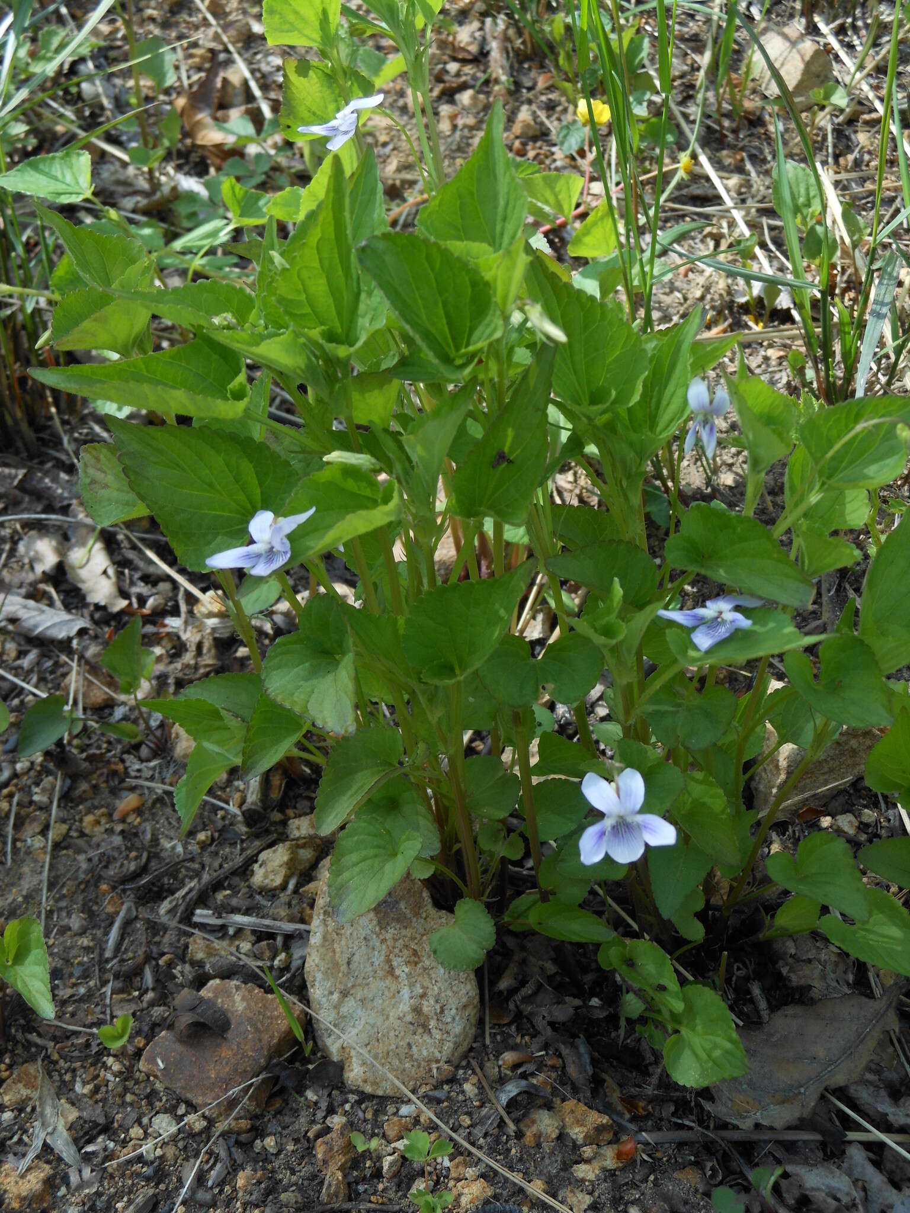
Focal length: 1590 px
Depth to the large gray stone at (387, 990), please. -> It's roughly 34.4 cm from the lens.
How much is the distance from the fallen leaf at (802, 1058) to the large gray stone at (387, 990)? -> ~8.9 cm
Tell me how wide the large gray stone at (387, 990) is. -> Probably around 3.5 cm.
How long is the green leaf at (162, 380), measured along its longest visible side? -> I'd guess 3.8 cm.
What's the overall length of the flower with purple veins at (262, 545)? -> It measures roughly 2.1 cm.
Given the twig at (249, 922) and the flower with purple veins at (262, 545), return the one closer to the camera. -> It looks like the flower with purple veins is nearer.
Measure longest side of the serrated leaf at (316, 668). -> That's around 2.3 cm.
